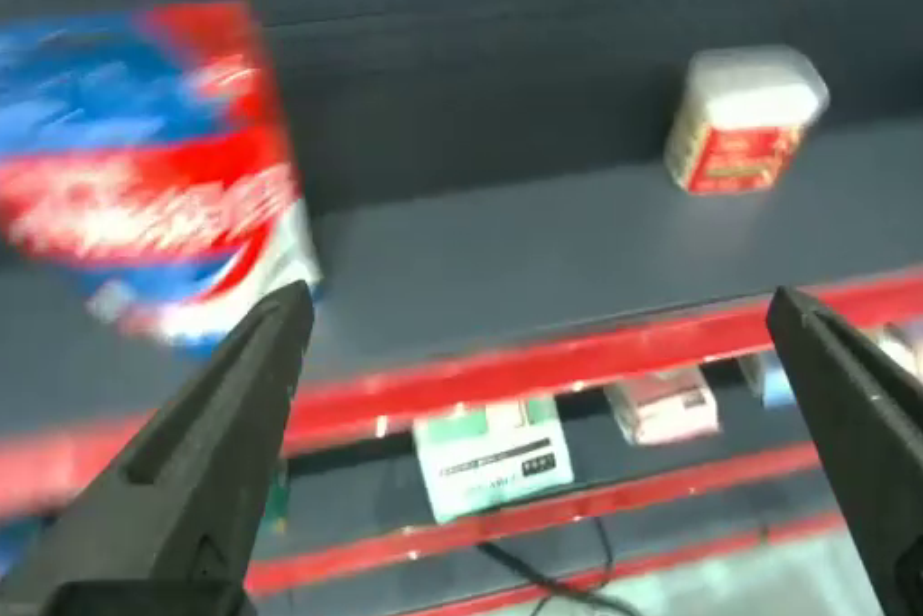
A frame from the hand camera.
Tell me whether the small cotton swab box at column 745, row 120 is left or right of the pouch at column 138, row 196 in the image.
Right
Check this for me: is the small cotton swab box at column 745, row 120 narrower than 0.1m? Return a boolean.
True
